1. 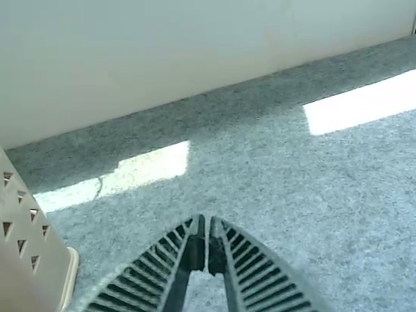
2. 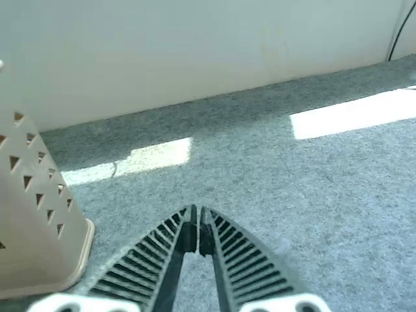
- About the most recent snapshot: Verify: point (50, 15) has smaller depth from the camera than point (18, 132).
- Nope
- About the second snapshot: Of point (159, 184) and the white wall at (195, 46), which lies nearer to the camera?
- Point (159, 184)
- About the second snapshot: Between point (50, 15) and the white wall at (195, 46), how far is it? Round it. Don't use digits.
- Eighteen centimetres
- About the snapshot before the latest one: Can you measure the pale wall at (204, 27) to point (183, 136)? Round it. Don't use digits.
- Fourteen centimetres
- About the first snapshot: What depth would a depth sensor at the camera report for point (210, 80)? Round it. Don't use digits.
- Forty-seven centimetres
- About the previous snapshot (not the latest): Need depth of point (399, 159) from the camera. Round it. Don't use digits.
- Twenty-nine centimetres
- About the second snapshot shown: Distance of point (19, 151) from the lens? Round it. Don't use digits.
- Eighteen centimetres
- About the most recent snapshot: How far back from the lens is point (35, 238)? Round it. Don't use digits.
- Twenty centimetres
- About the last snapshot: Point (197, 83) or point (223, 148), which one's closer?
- Point (223, 148)
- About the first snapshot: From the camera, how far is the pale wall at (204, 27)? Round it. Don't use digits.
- Forty-three centimetres
